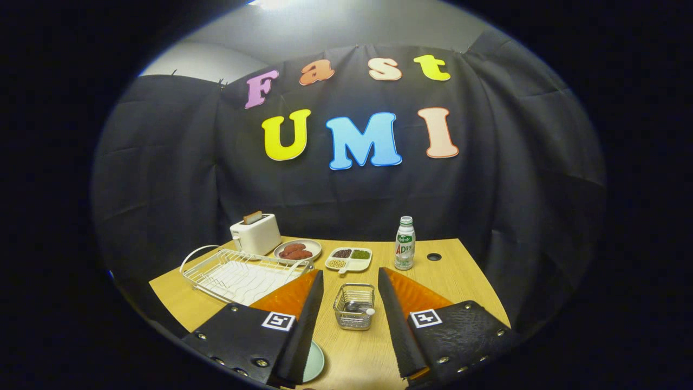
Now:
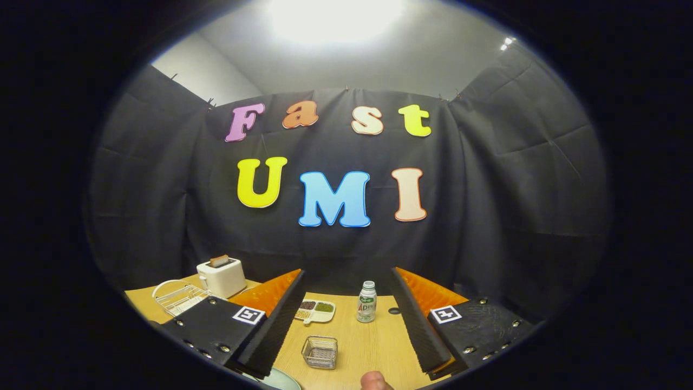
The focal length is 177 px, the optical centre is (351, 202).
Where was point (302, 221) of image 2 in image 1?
[333, 165]
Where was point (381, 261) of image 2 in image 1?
[417, 201]
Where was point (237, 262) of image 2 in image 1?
[271, 216]
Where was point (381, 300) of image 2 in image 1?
[419, 245]
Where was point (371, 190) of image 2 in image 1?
[399, 129]
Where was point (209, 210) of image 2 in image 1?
[239, 173]
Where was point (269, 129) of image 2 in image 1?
[287, 89]
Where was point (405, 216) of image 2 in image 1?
[437, 153]
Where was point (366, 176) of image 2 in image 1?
[392, 116]
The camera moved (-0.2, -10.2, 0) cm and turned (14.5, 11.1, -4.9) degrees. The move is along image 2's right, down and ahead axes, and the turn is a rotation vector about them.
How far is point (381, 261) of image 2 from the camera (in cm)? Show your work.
Same point in image 1: (417, 201)
Lens distortion: too large to triangulate
Estimated depth ≈ 80.6 cm
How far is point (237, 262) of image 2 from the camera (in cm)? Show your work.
Same point in image 1: (271, 216)
Lens distortion: too large to triangulate
Estimated depth ≈ 61.6 cm
